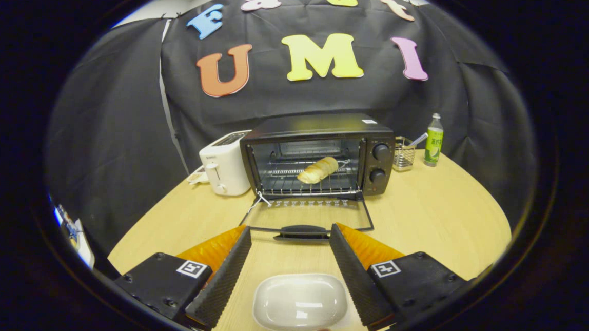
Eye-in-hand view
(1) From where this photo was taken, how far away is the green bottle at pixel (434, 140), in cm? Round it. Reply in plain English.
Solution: The green bottle at pixel (434, 140) appears at a camera distance of 41cm.
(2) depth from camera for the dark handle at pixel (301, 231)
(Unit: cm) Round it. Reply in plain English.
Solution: Along the camera's viewing axis, the dark handle at pixel (301, 231) is 27cm out.
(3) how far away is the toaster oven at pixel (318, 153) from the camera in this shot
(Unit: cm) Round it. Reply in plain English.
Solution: Seen from the camera, the toaster oven at pixel (318, 153) lies at a depth of 58cm.
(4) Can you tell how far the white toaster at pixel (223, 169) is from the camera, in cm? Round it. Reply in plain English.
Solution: The white toaster at pixel (223, 169) has a depth from the camera of 42cm.
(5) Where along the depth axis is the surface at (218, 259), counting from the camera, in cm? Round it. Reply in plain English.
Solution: From the lens, the surface at (218, 259) is about 8cm away.
